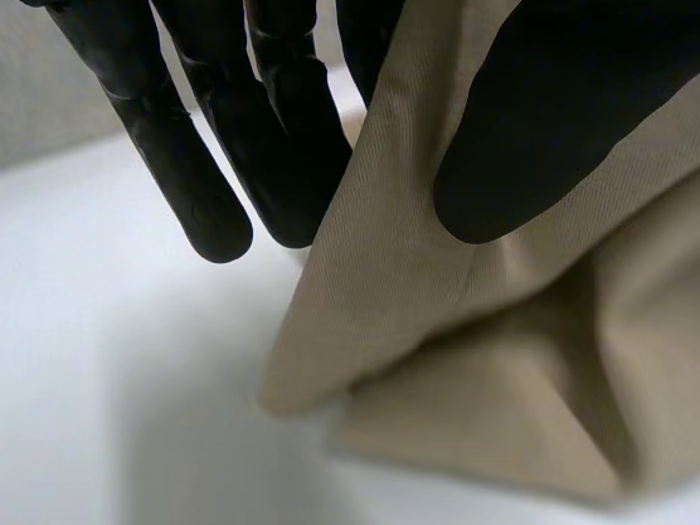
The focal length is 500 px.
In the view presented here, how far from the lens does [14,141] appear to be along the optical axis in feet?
1.775

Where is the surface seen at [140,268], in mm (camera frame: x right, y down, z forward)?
(-177, 5, 417)

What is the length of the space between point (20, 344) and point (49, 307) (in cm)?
3.6

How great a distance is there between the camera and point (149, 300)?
0.390 m

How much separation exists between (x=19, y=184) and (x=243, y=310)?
32.4cm

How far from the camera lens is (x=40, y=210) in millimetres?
482

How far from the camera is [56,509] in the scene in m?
0.274

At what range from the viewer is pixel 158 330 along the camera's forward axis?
1.207ft

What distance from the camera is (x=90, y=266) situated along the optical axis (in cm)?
42.1

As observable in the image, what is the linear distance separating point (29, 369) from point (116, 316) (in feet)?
0.214

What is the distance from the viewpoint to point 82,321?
37.5 cm

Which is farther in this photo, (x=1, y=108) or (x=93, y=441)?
(x=1, y=108)

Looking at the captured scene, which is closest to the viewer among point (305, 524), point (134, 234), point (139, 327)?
point (305, 524)

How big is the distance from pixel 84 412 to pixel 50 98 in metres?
0.393

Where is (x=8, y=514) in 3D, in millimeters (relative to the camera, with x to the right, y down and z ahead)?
(-187, 138, 273)

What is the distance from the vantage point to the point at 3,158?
0.541 meters

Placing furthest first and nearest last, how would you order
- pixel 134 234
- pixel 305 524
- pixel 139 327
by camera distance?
pixel 134 234, pixel 139 327, pixel 305 524

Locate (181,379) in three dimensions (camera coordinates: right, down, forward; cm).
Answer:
(-11.3, 7.9, 33.5)

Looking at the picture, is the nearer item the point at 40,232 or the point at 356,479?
the point at 356,479

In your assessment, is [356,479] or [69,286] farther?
[69,286]

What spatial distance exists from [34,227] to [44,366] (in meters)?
0.179

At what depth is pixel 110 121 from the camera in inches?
22.87

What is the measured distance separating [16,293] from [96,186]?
0.505 feet
